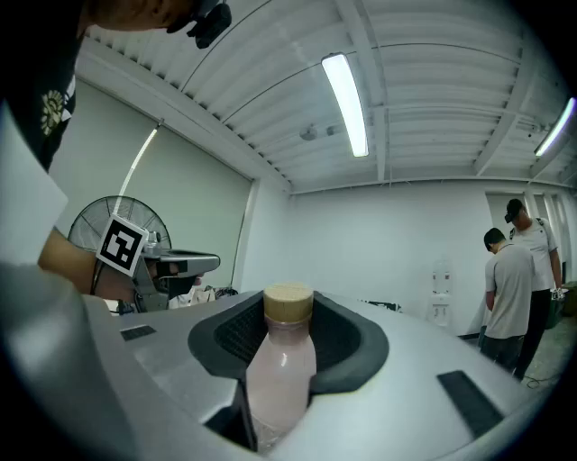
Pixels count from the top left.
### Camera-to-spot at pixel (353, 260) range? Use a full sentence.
Judging by eye, the spot at pixel (353, 260) is 2.22 m from the camera.

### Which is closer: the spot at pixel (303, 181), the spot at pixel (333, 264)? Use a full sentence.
Out of the spot at pixel (303, 181) and the spot at pixel (333, 264), closest to the camera is the spot at pixel (333, 264).

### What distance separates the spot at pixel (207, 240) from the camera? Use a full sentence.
From the viewpoint of this photo, the spot at pixel (207, 240) is 1.91 m away.

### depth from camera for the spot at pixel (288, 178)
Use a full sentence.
From the lens, the spot at pixel (288, 178) is about 2.97 m away.

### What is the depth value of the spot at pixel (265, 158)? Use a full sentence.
Measured from the camera, the spot at pixel (265, 158) is 2.35 m away.

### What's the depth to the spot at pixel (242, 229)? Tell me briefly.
The spot at pixel (242, 229) sits 2.36 m from the camera.

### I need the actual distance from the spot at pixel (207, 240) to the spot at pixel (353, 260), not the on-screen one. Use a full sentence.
The spot at pixel (207, 240) and the spot at pixel (353, 260) are 2.42 m apart.

